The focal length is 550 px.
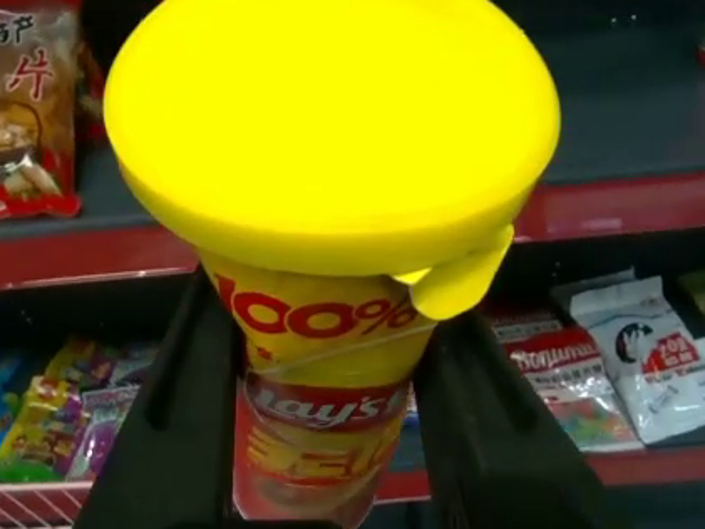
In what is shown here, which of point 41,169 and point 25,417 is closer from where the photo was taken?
point 41,169

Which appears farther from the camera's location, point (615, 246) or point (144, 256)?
point (615, 246)

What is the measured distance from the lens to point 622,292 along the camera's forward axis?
0.85 metres

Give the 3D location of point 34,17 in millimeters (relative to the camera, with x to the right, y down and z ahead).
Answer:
(-296, -231, 479)

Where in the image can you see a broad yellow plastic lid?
(329, 128)

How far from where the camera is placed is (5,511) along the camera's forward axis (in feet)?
1.58

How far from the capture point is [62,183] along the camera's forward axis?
1.429ft

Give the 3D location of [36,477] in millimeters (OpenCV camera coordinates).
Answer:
(-423, 287, 665)

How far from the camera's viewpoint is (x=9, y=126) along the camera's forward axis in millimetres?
429

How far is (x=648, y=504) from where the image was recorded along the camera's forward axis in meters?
1.09

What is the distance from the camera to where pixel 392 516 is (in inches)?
41.15

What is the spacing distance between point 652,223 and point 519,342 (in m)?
0.39

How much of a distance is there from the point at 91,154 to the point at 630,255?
0.82 m

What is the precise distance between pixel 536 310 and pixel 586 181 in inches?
18.73

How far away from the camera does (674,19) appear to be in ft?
2.24

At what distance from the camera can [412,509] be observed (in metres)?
1.05

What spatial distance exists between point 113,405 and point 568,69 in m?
0.70
